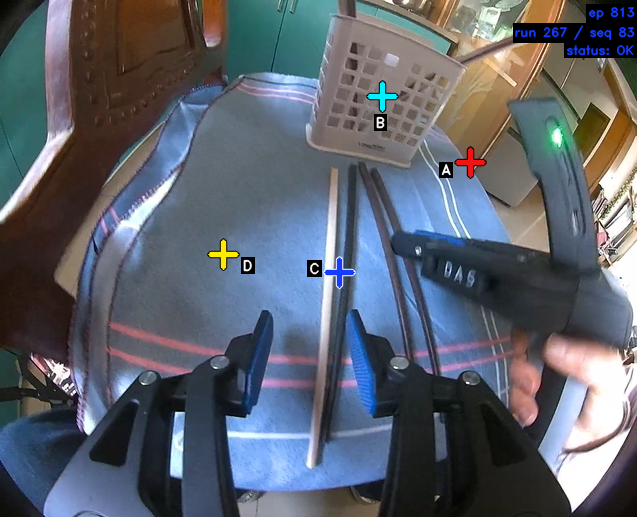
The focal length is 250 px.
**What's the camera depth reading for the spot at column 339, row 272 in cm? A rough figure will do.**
17 centimeters

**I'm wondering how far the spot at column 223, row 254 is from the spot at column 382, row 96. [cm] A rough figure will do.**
21 centimeters

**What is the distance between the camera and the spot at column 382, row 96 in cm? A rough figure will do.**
20 centimeters

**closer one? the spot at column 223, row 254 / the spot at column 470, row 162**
the spot at column 223, row 254

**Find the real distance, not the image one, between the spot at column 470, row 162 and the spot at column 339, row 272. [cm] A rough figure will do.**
91 centimeters

